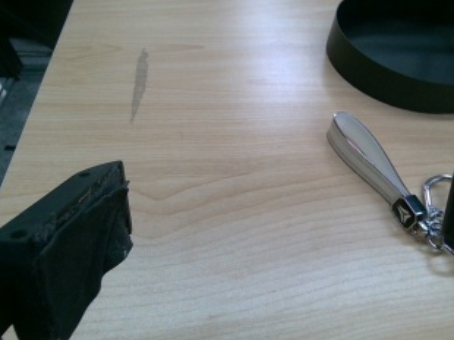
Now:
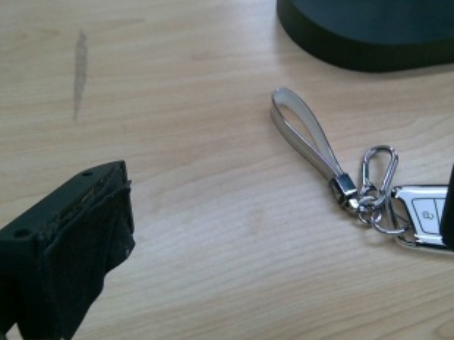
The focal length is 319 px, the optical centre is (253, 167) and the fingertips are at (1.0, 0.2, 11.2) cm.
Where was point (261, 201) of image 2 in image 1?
[323, 218]
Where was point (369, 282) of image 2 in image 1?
[447, 313]
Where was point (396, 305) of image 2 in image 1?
out of view
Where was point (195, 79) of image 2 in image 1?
[252, 100]
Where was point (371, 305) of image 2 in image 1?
[452, 339]
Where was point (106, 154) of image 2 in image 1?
[161, 156]
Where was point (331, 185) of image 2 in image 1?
[397, 207]
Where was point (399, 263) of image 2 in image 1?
out of view
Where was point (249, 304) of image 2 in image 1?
[316, 325]
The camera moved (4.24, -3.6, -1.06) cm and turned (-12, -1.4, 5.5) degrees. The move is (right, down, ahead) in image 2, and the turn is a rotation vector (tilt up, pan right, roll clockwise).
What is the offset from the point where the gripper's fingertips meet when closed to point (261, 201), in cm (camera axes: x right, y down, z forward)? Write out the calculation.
Same point in image 1: (323, 218)
Lens distortion: small
With the camera's turn undone = (323, 218) rotated by (12, 1.4, -5.5) degrees = (332, 144)
Shift in x = 332 - 261 = 71 px
Pixels from centre = 332 - 253 = 79 px
Depth = (focal length × move right - pixels from centre × move ahead) / shift = (319 × 4.24 - 79 × (-1.06)) / 71 = (1352.56 - (-83.74)) / 71 = 1436.3 / 71 = 20.2 cm
Right of the camera = (x - centre x) × depth / focal length = (261 - 253) × 20.2 / 319 = 0.5 cm
Down from the camera = (y - centre y) × depth / focal length = (201 - 167) × 20.2 / 319 = 2.2 cm
From the fingertips = (right, down, depth) - fingertips = (0.5, 2.2, 20.2) - (1.0, 0.2, 11.2) = (-0.5, 2.0, 9.0) cm
Is that point where the fingertips would close? no
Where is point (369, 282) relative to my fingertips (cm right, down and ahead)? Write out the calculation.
Same point in image 1: (447, 313)
Lens distortion: small
With the camera's turn undone = (447, 313) rotated by (12, 1.4, -5.5) degrees = (454, 222)
Shift in x = 454 - 369 = 85 px
Pixels from centre = 454 - 253 = 201 px
Depth = (focal length × move right - pixels from centre × move ahead) / shift = (319 × 4.24 - 201 × (-1.06)) / 85 = (1352.56 - (-213.06)) / 85 = 1565.62 / 85 = 18.4 cm
Right of the camera = (x - centre x) × depth / focal length = (369 - 253) × 18.4 / 319 = 6.7 cm
Down from the camera = (y - centre y) × depth / focal length = (282 - 167) × 18.4 / 319 = 6.6 cm
From the fingertips = (right, down, depth) - fingertips = (6.7, 6.6, 18.4) - (1.0, 0.2, 11.2) = (5.7, 6.4, 7.2) cm
Is that point where the fingertips would close? no
